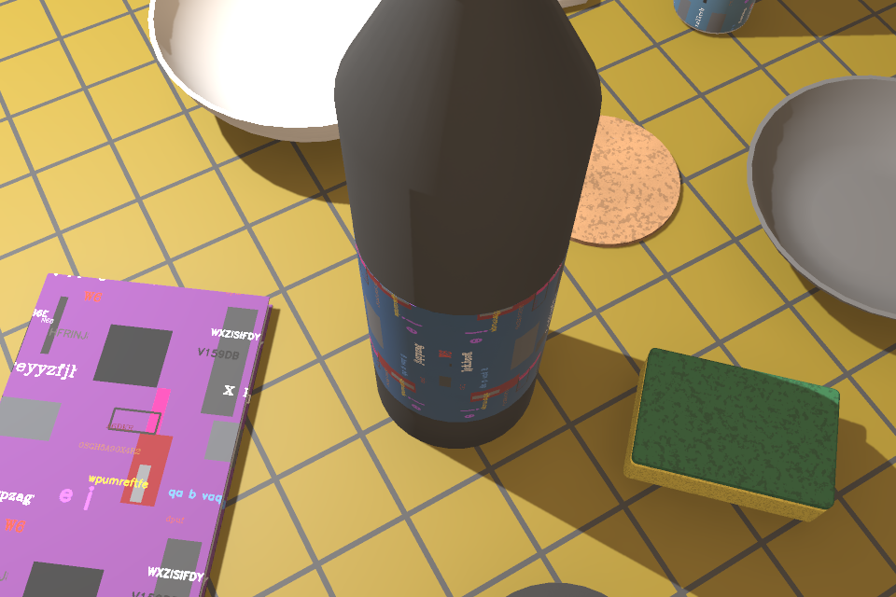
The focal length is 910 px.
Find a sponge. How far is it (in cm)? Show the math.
Pixel: (735, 435)
Edges: (633, 412), (835, 458)
Size in the image = sqrt((835 - 633)^2 + (458 - 412)^2) = 207 px
Physical size: about 10.1 cm
Depth = focal length * physical size / size in the image = 910 * 10.1 / 207 = 44.4 cm
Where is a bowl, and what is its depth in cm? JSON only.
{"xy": [259, 60], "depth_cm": 60.5}
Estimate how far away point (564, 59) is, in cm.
27.1
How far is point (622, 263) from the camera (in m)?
0.54
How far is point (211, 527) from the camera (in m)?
0.45
